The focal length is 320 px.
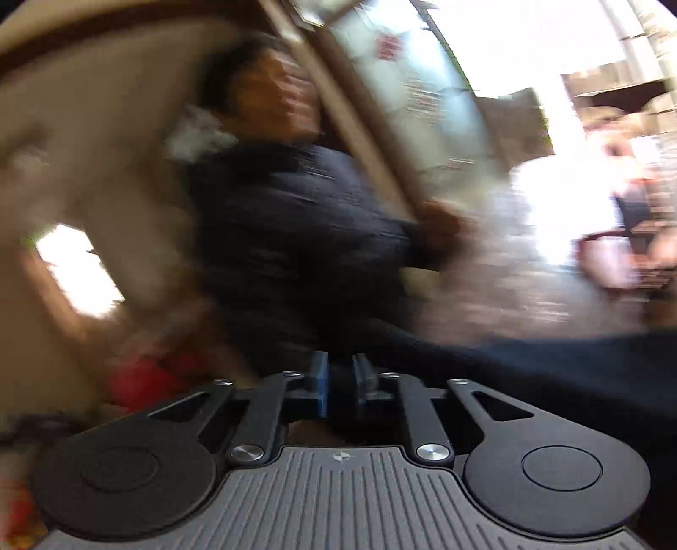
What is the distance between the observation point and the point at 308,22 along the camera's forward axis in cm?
245.8

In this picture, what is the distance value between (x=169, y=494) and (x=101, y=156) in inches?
219.87

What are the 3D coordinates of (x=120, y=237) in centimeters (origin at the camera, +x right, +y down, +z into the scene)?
(-321.7, -67.6, 386.5)

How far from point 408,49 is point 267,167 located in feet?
8.612

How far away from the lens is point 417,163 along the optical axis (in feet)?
9.221

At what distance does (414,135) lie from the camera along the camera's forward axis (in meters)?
2.688

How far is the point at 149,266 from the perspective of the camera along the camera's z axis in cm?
409.8

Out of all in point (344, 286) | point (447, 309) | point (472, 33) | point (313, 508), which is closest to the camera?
point (313, 508)

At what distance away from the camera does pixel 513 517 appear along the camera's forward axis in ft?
0.123

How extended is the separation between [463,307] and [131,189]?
5.162 metres

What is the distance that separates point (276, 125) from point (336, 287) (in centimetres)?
30.6

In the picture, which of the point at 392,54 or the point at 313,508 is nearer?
the point at 313,508

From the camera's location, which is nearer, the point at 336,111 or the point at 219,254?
the point at 219,254

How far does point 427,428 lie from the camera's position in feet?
0.227

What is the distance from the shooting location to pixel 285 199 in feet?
1.619

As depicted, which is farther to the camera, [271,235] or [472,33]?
[472,33]

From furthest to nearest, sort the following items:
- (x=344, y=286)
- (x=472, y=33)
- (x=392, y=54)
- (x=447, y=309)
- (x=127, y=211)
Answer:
(x=127, y=211) → (x=392, y=54) → (x=472, y=33) → (x=344, y=286) → (x=447, y=309)

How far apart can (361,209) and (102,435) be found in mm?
569

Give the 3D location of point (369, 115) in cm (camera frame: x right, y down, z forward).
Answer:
(29.1, -160.7, 275.0)

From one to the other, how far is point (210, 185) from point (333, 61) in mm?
2962

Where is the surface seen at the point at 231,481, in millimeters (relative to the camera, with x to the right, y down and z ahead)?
(-21, 38, 50)

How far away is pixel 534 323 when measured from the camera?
0.291 m

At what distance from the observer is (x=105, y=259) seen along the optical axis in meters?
3.675
